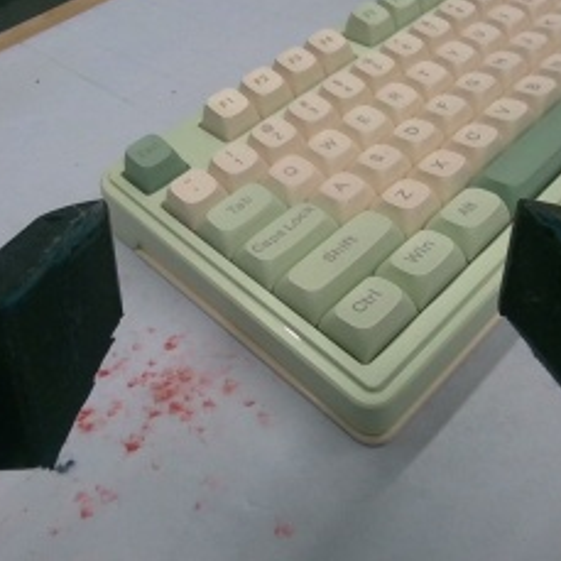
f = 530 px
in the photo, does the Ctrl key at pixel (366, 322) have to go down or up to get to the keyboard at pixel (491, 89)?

up

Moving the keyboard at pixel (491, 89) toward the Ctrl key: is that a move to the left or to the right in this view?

left

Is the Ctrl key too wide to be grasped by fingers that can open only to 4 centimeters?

no

